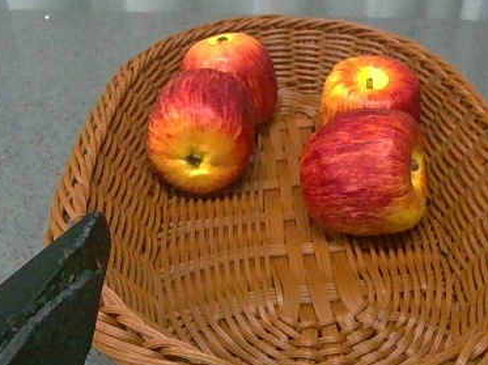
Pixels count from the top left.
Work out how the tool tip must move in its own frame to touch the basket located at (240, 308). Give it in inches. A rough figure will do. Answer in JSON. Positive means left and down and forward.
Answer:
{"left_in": 1, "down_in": 5, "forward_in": 4}
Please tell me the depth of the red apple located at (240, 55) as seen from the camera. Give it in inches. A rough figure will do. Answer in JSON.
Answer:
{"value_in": 14}
